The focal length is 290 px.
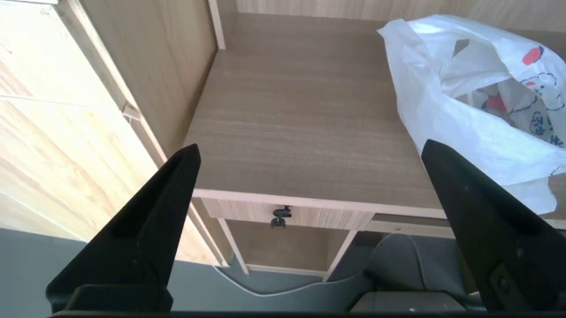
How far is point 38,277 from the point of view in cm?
103.2

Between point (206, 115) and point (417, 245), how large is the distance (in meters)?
0.94

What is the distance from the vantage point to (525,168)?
312 mm

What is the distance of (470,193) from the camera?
3.73 inches

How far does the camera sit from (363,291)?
3.306 feet

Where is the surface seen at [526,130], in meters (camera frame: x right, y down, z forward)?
(0.388, -0.054, 0.450)

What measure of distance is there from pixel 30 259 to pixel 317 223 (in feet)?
3.75

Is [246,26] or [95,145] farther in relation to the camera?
[246,26]

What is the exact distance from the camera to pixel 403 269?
3.343 ft

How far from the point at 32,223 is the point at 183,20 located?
85.1 cm

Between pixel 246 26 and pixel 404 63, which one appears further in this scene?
pixel 246 26

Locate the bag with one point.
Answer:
(478, 88)

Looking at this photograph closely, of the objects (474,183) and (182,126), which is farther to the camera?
(182,126)

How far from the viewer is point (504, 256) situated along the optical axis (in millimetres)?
80

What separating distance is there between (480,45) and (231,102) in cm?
39.6

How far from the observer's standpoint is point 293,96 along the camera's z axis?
51.3 cm

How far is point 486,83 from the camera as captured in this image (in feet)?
1.48

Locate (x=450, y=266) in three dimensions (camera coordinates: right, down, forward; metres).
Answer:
(0.609, 0.361, 1.025)
